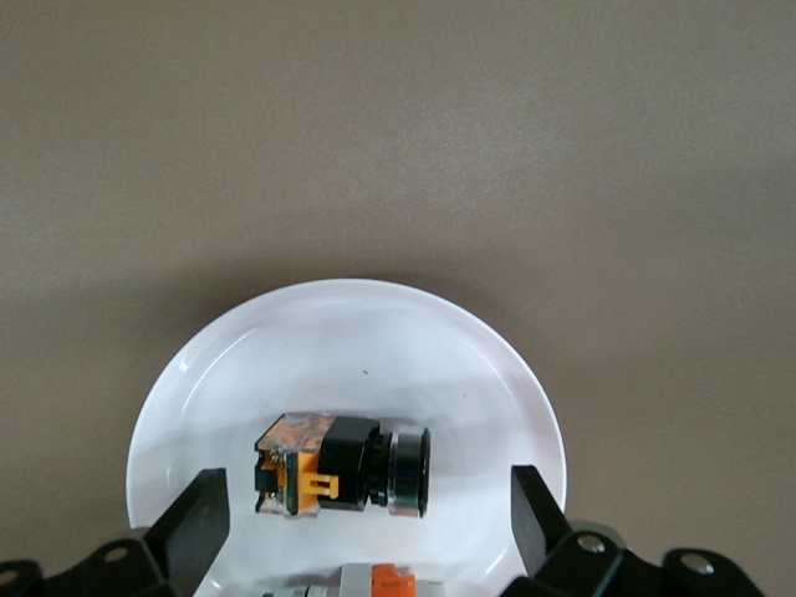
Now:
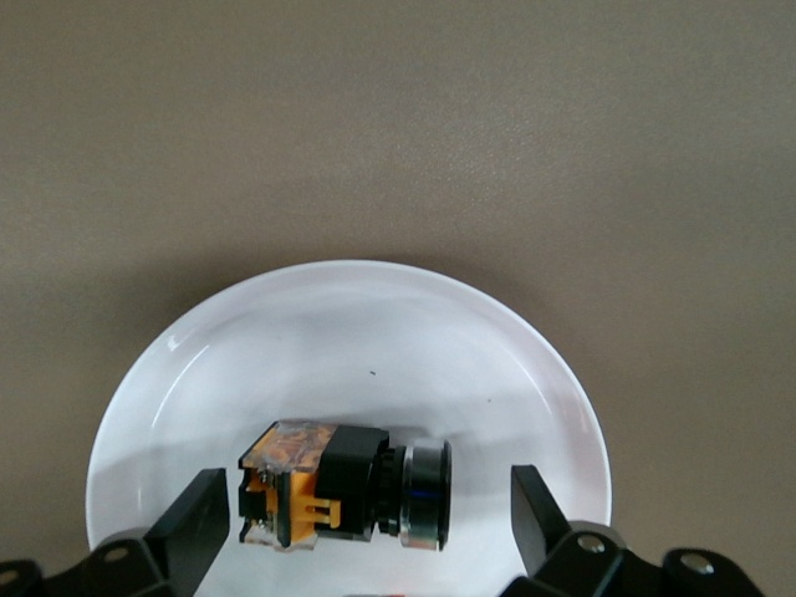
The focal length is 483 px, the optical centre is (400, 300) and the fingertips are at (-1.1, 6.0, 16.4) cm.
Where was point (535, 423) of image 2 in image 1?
[503, 415]
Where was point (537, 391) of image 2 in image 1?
[506, 388]
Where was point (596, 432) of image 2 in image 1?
[552, 422]
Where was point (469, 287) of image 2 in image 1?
[446, 302]
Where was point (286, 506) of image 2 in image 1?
[294, 481]
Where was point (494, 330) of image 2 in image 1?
[468, 336]
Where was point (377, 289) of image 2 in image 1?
[368, 302]
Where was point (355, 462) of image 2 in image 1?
[351, 445]
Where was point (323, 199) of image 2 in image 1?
[323, 227]
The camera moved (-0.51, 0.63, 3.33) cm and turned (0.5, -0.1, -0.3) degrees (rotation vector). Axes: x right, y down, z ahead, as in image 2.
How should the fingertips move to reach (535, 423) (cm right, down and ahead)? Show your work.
In image 1: (503, 415)
Lens distortion: small
With the camera's turn undone = (503, 415) rotated by (-0.5, 0.1, 0.3) degrees = (503, 420)
Shift in x = 503 - 535 = -32 px
Pixels from centre = 503 - 400 = 103 px
Depth = (focal length * move right - pixels from centre * move ahead) / shift = (483 * (-0.51) - 103 * 3.33) / (-32) = (-246.33 - 342.99) / (-32) = -589.32 / (-32) = 18.4 cm
Right of the camera = (x - centre x) * depth / focal length = (535 - 400) * 18.4 / 483 = 5.1 cm
Down from the camera = (y - centre y) * depth / focal length = (423 - 300) * 18.4 / 483 = 4.7 cm
From the fingertips = (right, down, depth) - fingertips = (5.1, 4.7, 18.4) - (-1.1, 6.0, 16.4) = (6.2, -1.3, 2.0) cm
Between the fingers? no
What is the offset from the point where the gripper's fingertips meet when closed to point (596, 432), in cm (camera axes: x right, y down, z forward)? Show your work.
In image 1: (552, 422)
Lens distortion: small
With the camera's turn undone = (552, 422) rotated by (-0.5, 0.1, 0.3) degrees = (553, 427)
Shift in x = 553 - 596 = -43 px
Pixels from centre = 553 - 400 = 153 px
Depth = (focal length * move right - pixels from centre * move ahead) / shift = (483 * (-0.51) - 153 * 3.33) / (-43) = (-246.33 - 509.49) / (-43) = -755.82 / (-43) = 17.6 cm
Right of the camera = (x - centre x) * depth / focal length = (596 - 400) * 17.6 / 483 = 7.1 cm
Down from the camera = (y - centre y) * depth / focal length = (432 - 300) * 17.6 / 483 = 4.8 cm
From the fingertips = (right, down, depth) - fingertips = (7.1, 4.8, 17.6) - (-1.1, 6.0, 16.4) = (8.2, -1.2, 1.2) cm
Between the fingers? no
